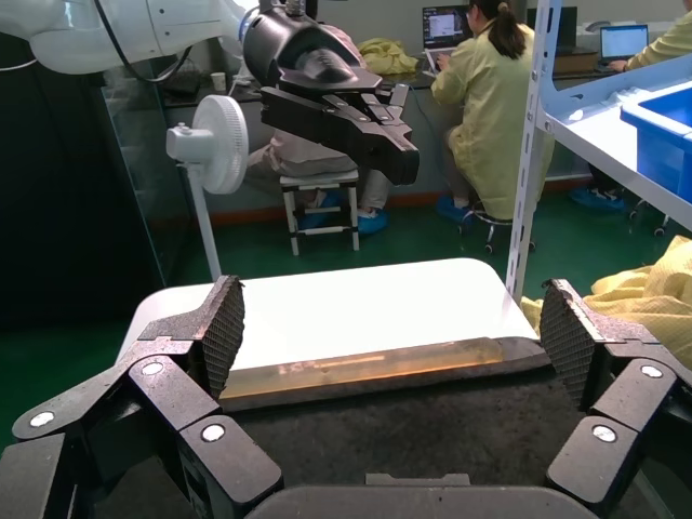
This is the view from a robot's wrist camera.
The distance between the lens and the spot at (654, 168) is 1.4ft.
A string stretched from the spot at (626, 49) to the spot at (197, 267) would measure 9.1ft.
In this image, the depth of the spot at (626, 49) is roughly 9.0ft.
The real-world distance between the spot at (150, 262) and the spot at (654, 168) is approximately 5.7ft.
Going straight from the spot at (662, 389) to the spot at (375, 467) covers 1.4ft.
Seen from the camera, the spot at (150, 262) lies further off than the spot at (375, 467) by about 4.5ft.
The distance between the camera and the spot at (662, 389) comes out to 0.3ft.
From the look of it, the spot at (197, 267) is 7.7ft from the camera.
